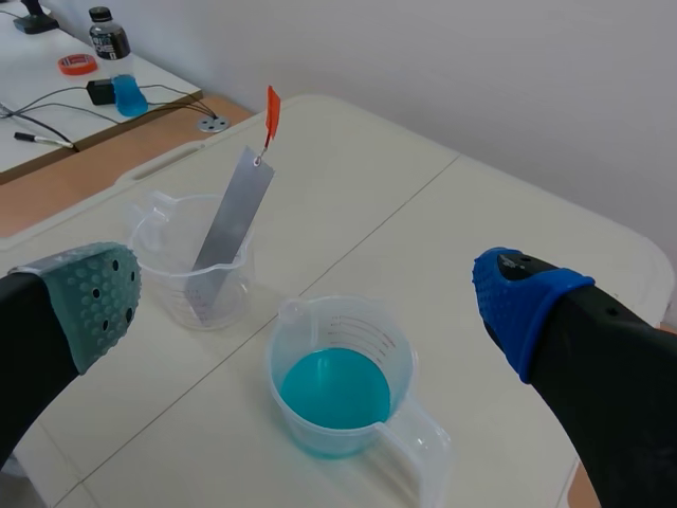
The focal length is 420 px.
(1) Teleop here, how wide is the blue solution at <130, 101> so I can set the jaws, in cm? Answer in JSON.
Solution: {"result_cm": 6.2}
(2) How far back from the lens is the blue solution at <130, 101>, in cm? Answer in JSON.
Solution: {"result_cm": 96.8}
(3) Tell me how far it is between the blue solution at <130, 101> and the thin handle at <413, 429>. I need it in cm. Answer in JSON.
Solution: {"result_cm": 99.2}
